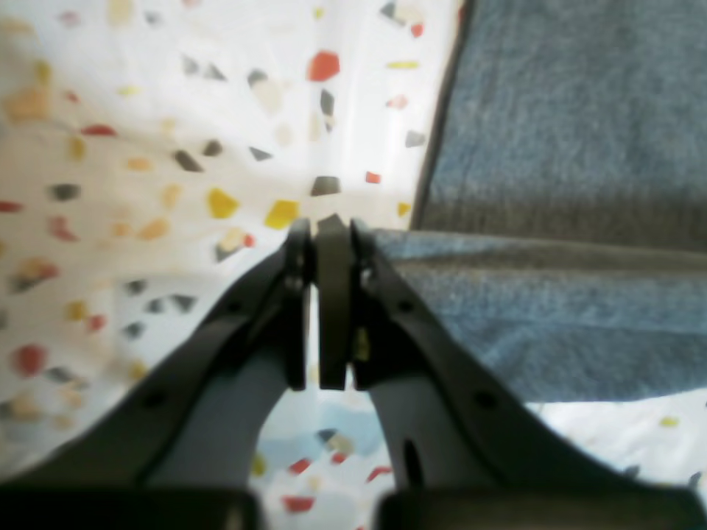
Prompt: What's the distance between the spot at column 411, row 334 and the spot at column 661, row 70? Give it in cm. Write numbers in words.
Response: sixteen centimetres

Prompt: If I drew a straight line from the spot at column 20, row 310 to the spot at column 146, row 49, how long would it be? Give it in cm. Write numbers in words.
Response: twelve centimetres

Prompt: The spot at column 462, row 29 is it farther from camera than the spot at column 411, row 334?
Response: yes

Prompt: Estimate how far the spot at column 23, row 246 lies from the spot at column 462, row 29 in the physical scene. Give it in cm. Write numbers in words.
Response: twenty centimetres

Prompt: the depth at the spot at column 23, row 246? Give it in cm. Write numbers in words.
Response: sixteen centimetres

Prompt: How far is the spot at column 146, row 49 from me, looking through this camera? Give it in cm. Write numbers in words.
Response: fifteen centimetres

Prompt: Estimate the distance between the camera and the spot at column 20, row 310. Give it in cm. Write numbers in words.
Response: sixteen centimetres

